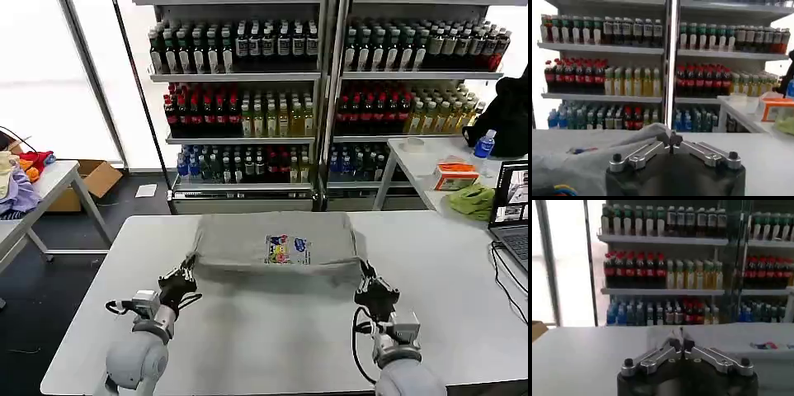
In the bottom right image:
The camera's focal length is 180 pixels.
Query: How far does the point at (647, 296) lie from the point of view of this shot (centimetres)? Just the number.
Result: 152.0
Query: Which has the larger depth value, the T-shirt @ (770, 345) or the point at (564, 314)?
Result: point at (564, 314)
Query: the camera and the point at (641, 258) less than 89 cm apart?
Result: No
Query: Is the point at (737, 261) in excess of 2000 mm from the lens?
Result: No
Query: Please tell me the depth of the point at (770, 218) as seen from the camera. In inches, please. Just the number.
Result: 48.1
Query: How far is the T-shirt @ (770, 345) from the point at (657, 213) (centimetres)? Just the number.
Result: 107.7
